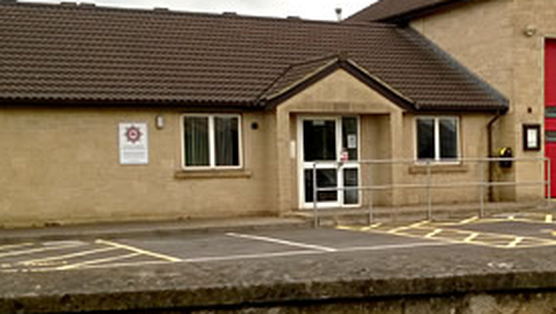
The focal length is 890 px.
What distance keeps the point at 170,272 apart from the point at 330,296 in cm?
65

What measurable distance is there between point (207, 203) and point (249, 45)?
18.2 ft

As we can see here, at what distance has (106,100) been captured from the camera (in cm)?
2221

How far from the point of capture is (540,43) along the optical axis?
25.5 metres

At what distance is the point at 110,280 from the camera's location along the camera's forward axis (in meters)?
3.40

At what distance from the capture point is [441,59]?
2820 cm

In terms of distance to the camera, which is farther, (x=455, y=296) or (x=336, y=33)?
(x=336, y=33)

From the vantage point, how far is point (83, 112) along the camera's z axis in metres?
22.3

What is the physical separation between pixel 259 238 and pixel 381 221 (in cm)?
431

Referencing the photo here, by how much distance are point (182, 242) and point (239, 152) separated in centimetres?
576

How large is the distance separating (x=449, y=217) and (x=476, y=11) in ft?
26.6

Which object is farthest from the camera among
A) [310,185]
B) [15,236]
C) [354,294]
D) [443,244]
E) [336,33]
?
[336,33]

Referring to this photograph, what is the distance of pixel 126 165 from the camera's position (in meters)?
22.5

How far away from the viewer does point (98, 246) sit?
17.7 meters

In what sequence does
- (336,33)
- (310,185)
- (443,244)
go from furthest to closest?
(336,33)
(310,185)
(443,244)

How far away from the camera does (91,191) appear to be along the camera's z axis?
22160 millimetres

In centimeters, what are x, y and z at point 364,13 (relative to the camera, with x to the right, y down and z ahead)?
(354, -578, 3620)

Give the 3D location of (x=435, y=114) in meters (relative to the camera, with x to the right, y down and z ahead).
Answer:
(4.46, -1.20, 24.98)

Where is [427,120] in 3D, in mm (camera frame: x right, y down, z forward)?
(4239, -1033, 25055)

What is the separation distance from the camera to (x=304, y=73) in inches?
949

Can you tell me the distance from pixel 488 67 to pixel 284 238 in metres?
11.1

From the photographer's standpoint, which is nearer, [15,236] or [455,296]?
[455,296]

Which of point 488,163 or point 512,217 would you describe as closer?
point 512,217
